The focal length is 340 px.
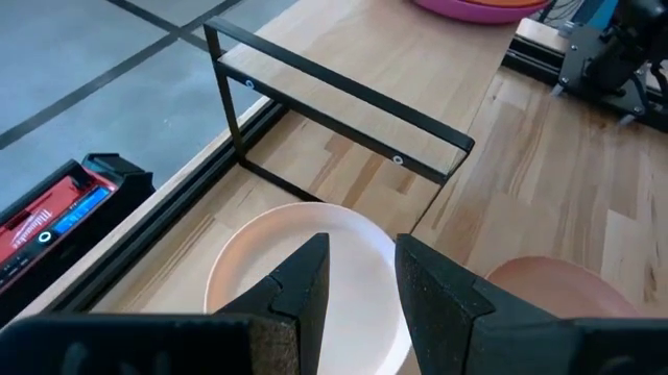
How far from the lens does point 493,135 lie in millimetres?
466

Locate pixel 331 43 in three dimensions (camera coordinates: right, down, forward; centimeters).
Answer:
(-0.4, -12.8, 29.2)

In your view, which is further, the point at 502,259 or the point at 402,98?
the point at 502,259

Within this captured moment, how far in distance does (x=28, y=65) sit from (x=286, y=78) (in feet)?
6.806

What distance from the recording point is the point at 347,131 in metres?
0.245

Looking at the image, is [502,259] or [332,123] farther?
[502,259]

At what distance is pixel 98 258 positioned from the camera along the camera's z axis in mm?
299

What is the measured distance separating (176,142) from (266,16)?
1086mm

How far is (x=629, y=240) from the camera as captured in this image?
39.4 centimetres

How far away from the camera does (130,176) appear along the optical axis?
88.7 cm

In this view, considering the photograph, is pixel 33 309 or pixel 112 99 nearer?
pixel 33 309

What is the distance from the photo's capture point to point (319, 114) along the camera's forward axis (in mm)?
247

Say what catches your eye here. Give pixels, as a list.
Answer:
- pale pink plate [259, 273]

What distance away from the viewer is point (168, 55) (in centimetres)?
178.3

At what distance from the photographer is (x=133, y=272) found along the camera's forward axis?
0.311 metres

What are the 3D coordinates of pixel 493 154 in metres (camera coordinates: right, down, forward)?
(0.208, -0.048, 0.446)

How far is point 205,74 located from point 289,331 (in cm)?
191.2

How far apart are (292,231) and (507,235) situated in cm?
24.0
